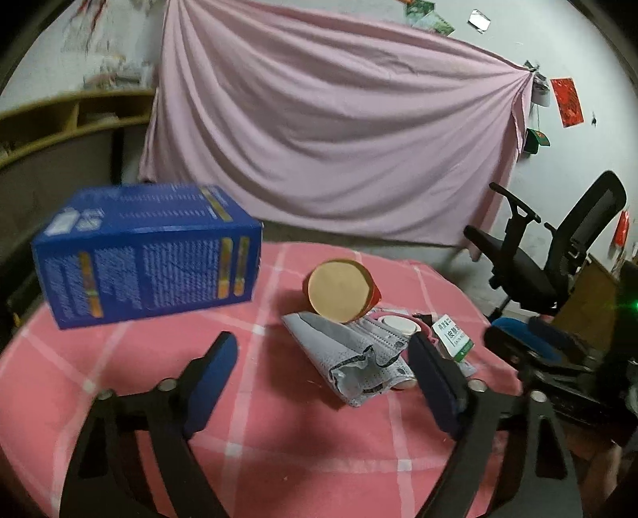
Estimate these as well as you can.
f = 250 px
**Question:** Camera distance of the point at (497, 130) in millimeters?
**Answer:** 809

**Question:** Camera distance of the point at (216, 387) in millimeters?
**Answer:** 82

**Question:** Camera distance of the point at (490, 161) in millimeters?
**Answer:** 908

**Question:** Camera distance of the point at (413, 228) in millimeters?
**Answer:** 1121

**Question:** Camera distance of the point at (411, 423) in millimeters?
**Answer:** 141

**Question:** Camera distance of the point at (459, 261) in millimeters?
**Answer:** 1239

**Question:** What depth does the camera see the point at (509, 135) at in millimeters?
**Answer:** 797

